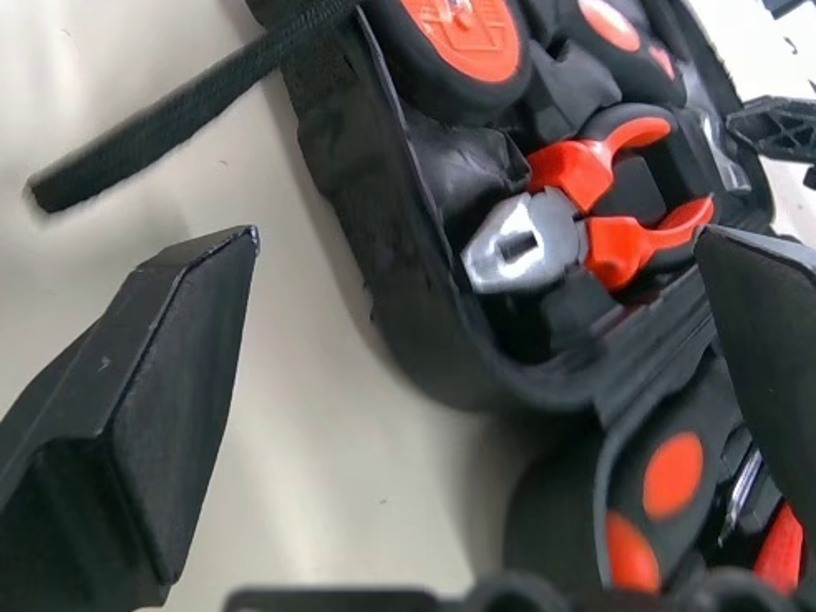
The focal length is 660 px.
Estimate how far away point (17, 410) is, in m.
0.060
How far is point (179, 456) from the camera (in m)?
0.072
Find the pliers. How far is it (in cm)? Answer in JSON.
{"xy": [541, 231], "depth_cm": 15.6}
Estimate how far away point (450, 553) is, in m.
0.127
